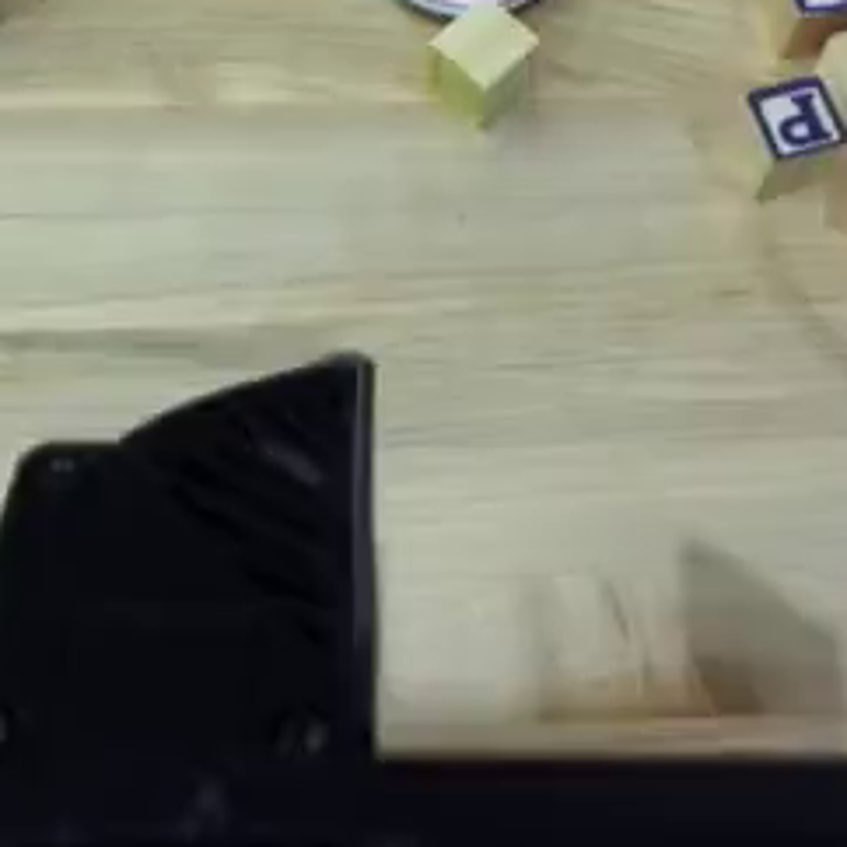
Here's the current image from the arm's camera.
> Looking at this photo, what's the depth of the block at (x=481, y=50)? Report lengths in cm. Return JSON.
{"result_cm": 47.1}
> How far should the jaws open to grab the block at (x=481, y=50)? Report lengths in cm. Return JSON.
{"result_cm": 3.5}
